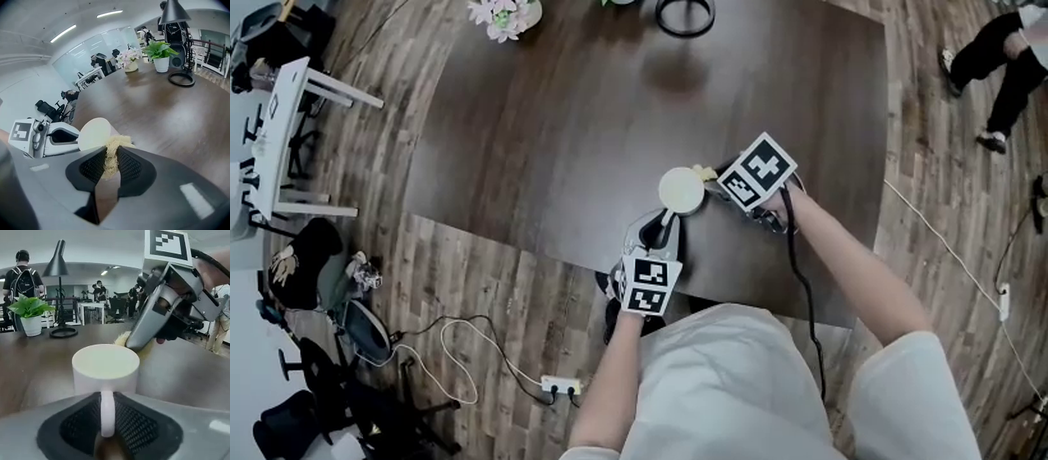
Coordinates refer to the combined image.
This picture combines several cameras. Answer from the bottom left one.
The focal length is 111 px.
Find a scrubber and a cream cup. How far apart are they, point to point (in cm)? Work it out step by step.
Scrubber: pixel (124, 339), depth: about 16.7 cm
Cream cup: pixel (105, 369), depth: about 11.5 cm
Difference across the image: about 4.3 cm
Depth difference = 16.7 - 11.5 = 5.2 cm
Total distance = sqrt(difference across the image^2 + depth difference^2) = sqrt(4.3^2 + 5.2^2) = 6.7 cm
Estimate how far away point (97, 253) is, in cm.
295.1
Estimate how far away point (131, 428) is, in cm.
7.8
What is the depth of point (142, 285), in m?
0.186
